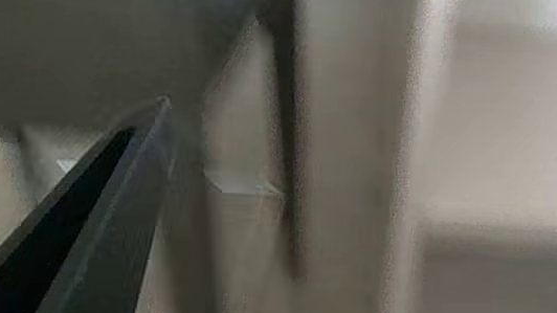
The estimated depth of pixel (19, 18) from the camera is 0.391 m.
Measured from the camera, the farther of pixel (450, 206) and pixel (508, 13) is pixel (508, 13).
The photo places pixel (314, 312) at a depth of 0.954 m.
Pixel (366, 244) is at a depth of 1.050 m.
